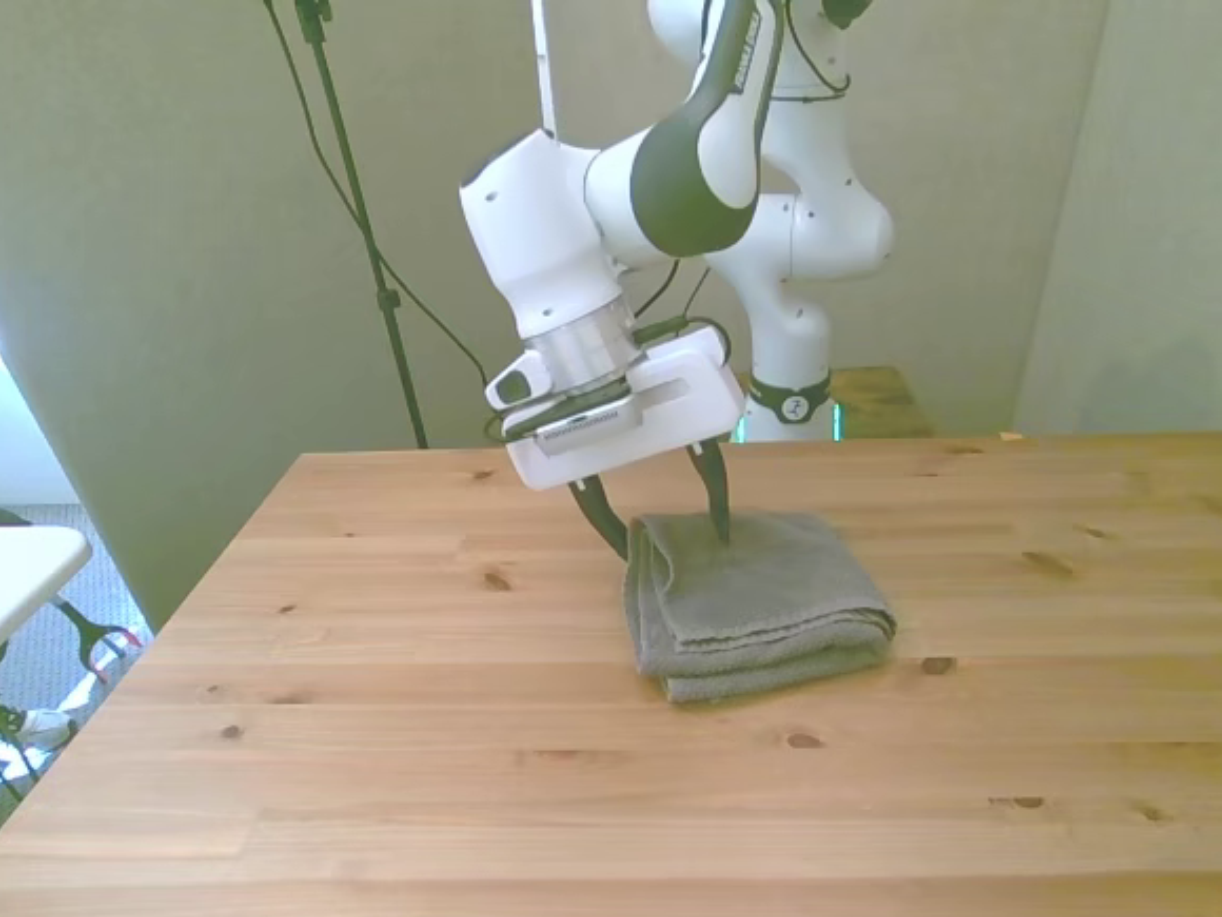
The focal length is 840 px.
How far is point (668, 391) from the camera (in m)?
0.646
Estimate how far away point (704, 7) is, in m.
0.653
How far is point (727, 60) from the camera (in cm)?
60.8
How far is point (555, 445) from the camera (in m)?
0.688
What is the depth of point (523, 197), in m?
0.581
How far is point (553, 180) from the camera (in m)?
0.592
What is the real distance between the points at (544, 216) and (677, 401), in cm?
16.6
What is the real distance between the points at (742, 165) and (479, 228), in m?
0.192
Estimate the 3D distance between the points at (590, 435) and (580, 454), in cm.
2.0
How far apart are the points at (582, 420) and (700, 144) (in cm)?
22.5
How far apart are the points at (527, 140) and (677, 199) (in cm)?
11.5
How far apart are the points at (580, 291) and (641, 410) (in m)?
0.102
